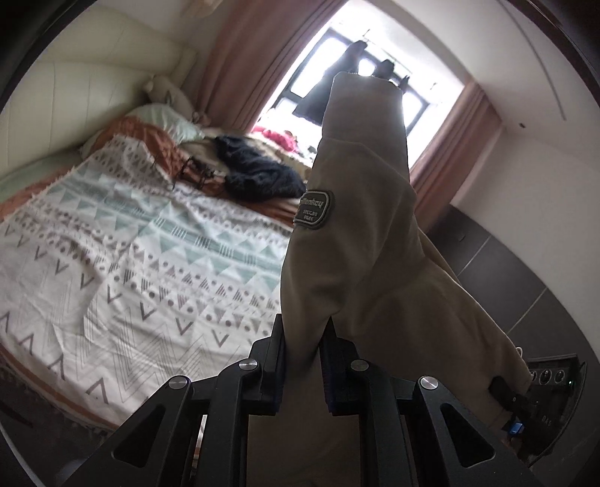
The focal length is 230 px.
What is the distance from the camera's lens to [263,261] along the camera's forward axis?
0.752 m

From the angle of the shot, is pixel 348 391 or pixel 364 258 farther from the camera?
pixel 364 258

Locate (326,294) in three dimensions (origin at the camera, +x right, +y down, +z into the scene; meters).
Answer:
(0.012, 0.015, 0.101)

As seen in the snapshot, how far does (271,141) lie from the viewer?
168.0 cm

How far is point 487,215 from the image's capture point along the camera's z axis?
1.537m

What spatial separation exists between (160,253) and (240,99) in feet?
4.553

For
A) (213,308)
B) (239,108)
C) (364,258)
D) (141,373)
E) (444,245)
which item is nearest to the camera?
(364,258)

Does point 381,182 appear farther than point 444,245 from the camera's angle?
No

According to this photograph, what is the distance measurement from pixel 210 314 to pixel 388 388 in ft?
1.534

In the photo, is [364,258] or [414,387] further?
[364,258]

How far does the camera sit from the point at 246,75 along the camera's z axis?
1195mm

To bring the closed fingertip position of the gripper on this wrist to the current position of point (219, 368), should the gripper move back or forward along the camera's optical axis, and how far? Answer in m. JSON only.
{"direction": "forward", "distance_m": 0.246}

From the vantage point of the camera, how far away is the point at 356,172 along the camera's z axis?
4.26 inches

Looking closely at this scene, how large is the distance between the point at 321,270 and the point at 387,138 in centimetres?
9.2

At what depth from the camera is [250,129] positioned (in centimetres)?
146.1

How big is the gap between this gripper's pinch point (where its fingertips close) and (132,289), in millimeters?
427

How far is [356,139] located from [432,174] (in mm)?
2006

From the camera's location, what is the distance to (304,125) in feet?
7.057

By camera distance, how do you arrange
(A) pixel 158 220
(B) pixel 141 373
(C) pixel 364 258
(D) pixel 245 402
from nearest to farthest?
(D) pixel 245 402
(C) pixel 364 258
(B) pixel 141 373
(A) pixel 158 220

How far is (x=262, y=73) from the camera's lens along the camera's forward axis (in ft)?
3.939

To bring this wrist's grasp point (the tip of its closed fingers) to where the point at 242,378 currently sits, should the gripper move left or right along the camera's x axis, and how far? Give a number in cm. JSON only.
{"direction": "left", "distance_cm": 2.0}

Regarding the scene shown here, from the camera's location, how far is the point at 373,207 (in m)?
0.110

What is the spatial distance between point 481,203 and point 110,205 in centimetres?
256.7

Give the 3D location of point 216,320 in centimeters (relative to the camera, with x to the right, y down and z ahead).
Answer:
(-18.1, 12.8, 46.3)

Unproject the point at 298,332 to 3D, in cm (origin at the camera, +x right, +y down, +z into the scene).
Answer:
(-0.1, 3.1, 9.7)

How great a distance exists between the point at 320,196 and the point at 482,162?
8.644ft

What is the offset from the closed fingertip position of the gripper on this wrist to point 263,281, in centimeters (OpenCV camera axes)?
(-10.7, 2.6, 54.0)
